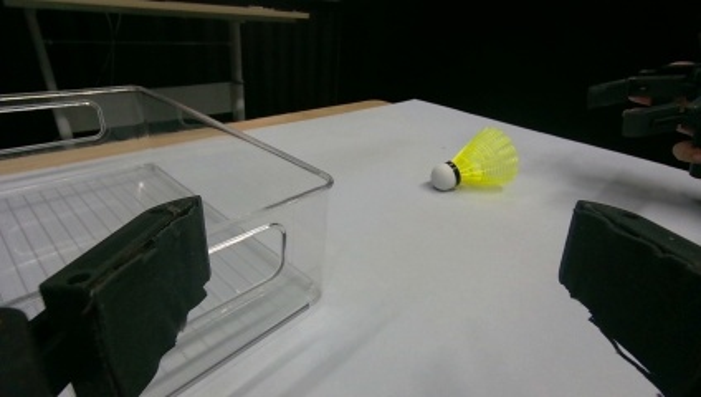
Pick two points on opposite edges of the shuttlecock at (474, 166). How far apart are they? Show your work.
Real size ≈ 4.8 cm
Opposite edges: (472, 139), (476, 183)
Apparent size = √((476 − 472)² + (183 − 139)²) = 44 px
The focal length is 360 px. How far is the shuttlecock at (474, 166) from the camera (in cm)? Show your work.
Depth = focal length × real size / apparent size = 360 × 4.8 / 44 = 39.3 cm
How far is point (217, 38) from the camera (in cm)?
200.2
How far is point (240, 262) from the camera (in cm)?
16.4
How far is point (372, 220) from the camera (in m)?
0.304
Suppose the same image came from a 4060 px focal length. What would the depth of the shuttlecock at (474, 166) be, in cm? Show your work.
Depth = focal length × real size / apparent size = 4060 × 4.8 / 44 = 442.9 cm
